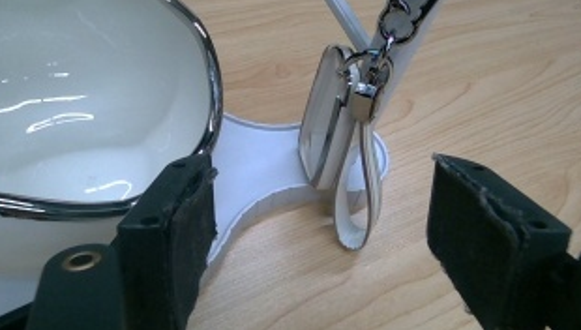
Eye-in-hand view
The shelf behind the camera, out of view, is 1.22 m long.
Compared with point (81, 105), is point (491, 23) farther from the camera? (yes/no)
Yes.

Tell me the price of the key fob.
Can't tell from the photo.

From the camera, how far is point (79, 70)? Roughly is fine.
19 centimetres.

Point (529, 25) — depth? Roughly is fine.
41 centimetres.

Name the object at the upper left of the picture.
It is a white bowl with a dark, shiny rim.

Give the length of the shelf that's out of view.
1.22 m

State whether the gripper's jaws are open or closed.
The gripper's jaws are open.

